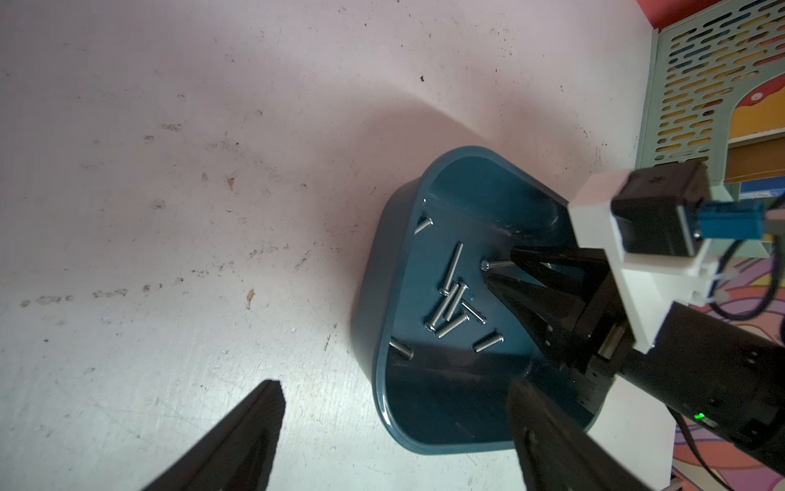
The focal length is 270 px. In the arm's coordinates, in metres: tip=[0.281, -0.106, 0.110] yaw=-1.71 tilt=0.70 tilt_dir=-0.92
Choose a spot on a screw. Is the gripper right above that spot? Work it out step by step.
Screw: pixel (462, 319)
Spot straight below the gripper: (316, 324)
Error right in the picture ≈ 0.122 m
Error up in the picture ≈ -0.012 m
Picture right, in the arm's axes = (cos(yaw), sin(yaw)) = (cos(-1.71), sin(-1.71)) = (-0.139, -0.990)
Picture up, in the arm's axes = (-sin(yaw), cos(yaw)) = (0.990, -0.139)
Move = error right * picture right + error up * picture up = 0.122 * (-0.139, -0.990) + (-0.012) * (0.990, -0.139) = (-0.029, -0.119) m
Goal = tip + move = (0.281, -0.106) + (-0.029, -0.119) = (0.252, -0.225) m
Length of the move = sqrt((-0.029)^2 + (-0.119)^2) = 0.122 m
Lined up (within 0.02 m)? 0.122 >= 0.02, so no
